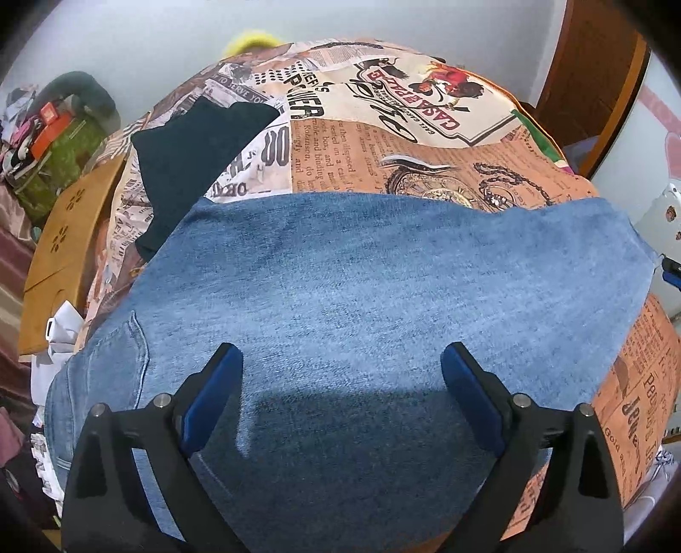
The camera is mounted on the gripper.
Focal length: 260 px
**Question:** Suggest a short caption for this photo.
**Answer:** Gripper above denim on printed fabric

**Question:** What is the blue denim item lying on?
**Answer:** The blue denim item is lying on a newspaper-print cloth.

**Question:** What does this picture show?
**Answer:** A two-fingered gripper is held over a piece of blue denim clothing spread on a surface covered with newspaper-print fabric.

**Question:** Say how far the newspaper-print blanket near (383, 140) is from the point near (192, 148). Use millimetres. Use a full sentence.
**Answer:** A straight line from the newspaper-print blanket near (383, 140) to the point near (192, 148) would be 314 mm long.

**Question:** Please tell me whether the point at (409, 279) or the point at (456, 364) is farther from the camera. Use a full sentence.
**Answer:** Comparing the point at (409, 279) with the point at (456, 364), the object at greater depth is the point at (409, 279).

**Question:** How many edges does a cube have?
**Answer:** Twelve edges

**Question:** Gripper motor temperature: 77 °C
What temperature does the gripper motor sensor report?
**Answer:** The gripper motor sensor reports 77 °C.

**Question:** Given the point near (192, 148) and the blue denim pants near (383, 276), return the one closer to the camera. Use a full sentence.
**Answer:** Checking the point near (192, 148) against the blue denim pants near (383, 276), the one with less depth is the blue denim pants.

